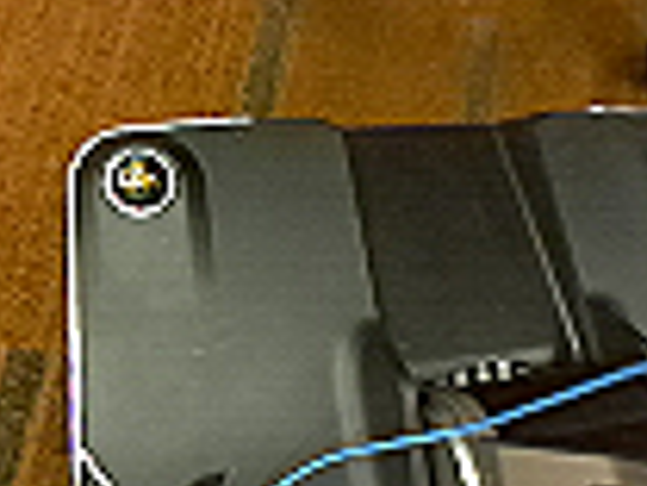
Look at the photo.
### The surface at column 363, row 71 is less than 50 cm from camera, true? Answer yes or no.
No.

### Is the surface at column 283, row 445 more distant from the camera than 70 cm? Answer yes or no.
No.

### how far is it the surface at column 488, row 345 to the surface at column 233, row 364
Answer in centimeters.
~21.8 cm.

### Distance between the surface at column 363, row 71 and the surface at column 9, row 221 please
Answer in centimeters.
~51.9 cm.

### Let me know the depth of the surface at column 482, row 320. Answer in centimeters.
~48.7 cm.

